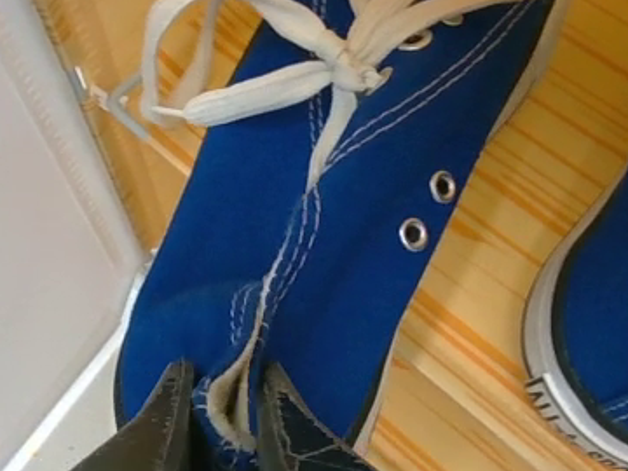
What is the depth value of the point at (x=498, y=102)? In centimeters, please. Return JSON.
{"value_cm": 20}
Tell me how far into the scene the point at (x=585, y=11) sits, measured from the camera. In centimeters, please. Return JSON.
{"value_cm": 26}
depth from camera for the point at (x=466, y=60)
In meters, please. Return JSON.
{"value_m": 0.20}
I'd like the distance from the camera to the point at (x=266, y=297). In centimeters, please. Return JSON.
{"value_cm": 15}
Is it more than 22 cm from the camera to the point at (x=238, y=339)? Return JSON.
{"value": false}
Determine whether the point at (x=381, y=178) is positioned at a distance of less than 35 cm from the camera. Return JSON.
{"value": true}
